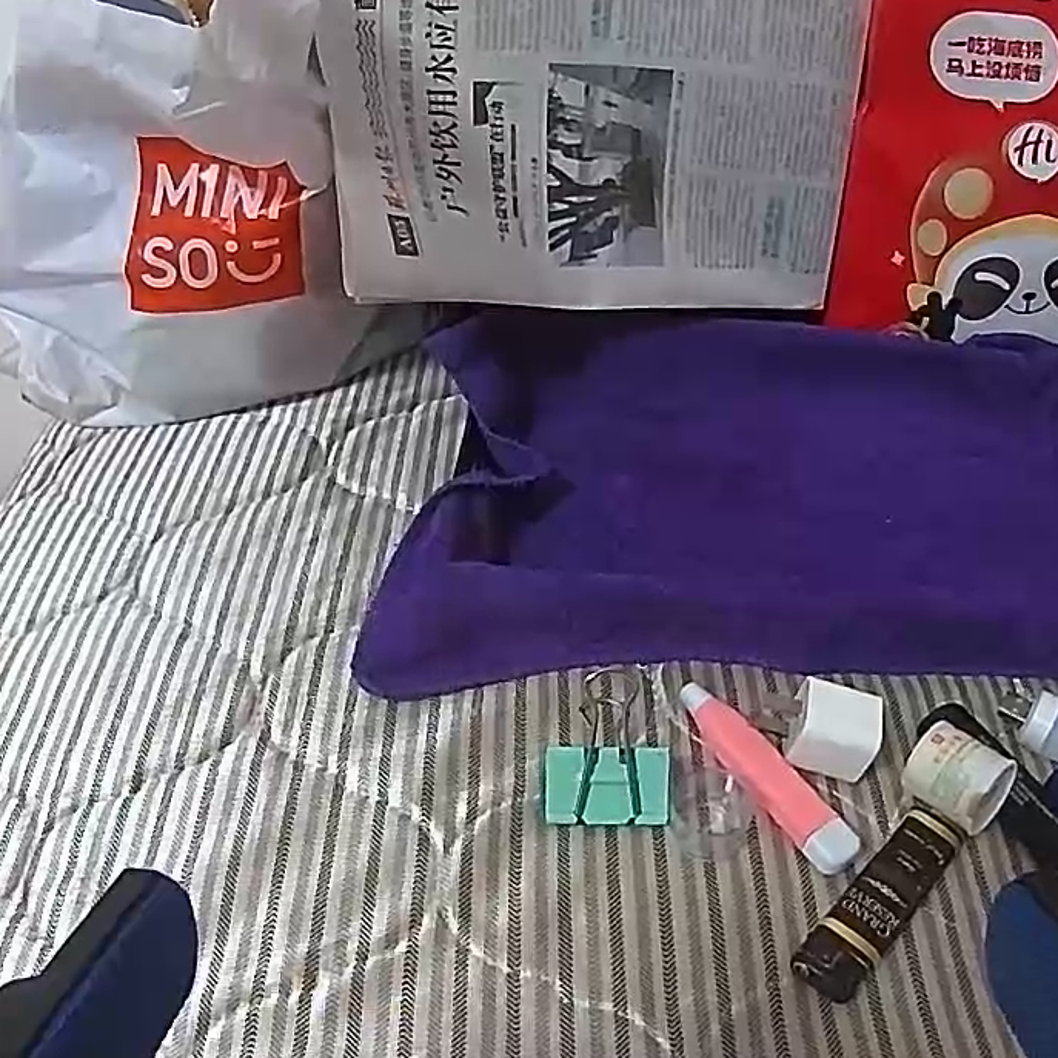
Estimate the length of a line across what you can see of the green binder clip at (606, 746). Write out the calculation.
Real size ≈ 3.8 cm
Edge pixels: (550, 746), (664, 746)
Size in pixels = 664 − 550 = 114 px
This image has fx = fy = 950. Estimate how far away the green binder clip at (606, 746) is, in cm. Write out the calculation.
Distance = focal length × real size ÷ size in pixels = 950 × 3.8 ÷ 114 = 31.7 cm
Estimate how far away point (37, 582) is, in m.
0.39
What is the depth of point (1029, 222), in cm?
44.3
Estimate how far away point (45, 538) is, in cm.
40.6
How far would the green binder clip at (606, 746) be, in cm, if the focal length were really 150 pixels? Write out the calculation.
Distance = focal length × real size ÷ size in pixels = 150 × 3.8 ÷ 114 = 5.0 cm
